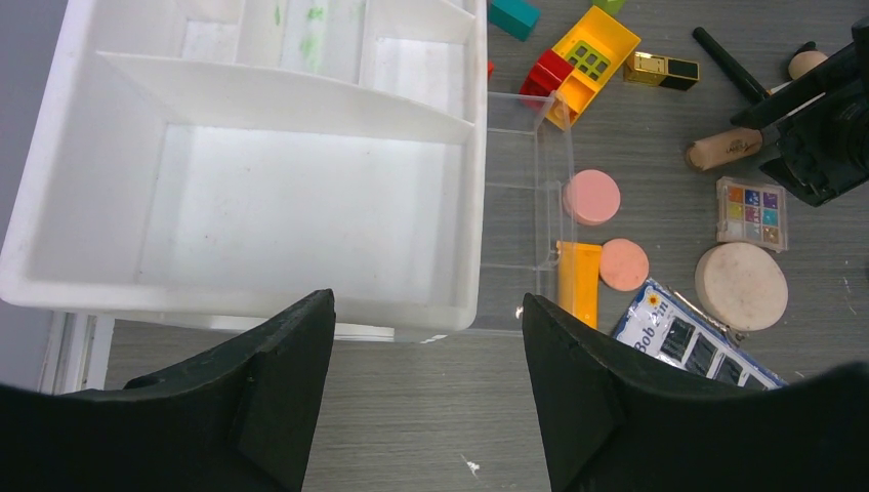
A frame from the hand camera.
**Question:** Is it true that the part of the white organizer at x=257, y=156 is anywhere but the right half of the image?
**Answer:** yes

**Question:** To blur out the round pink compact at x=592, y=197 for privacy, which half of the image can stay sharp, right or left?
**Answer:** left

